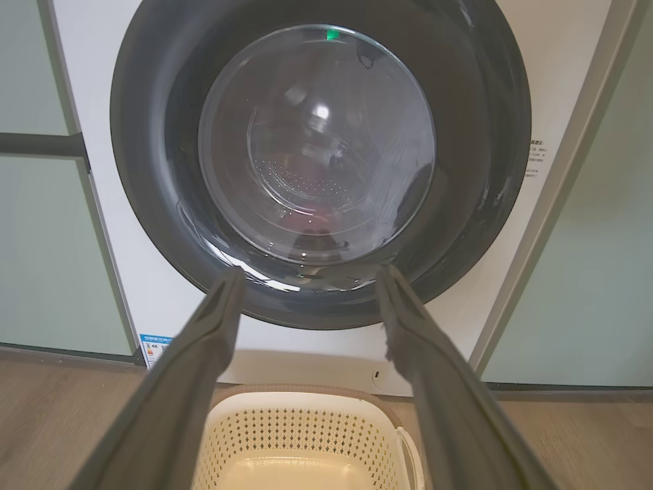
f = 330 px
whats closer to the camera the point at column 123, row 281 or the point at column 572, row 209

the point at column 572, row 209

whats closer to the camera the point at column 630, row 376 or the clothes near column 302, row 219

the clothes near column 302, row 219

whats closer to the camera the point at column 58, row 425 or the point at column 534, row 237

the point at column 534, row 237

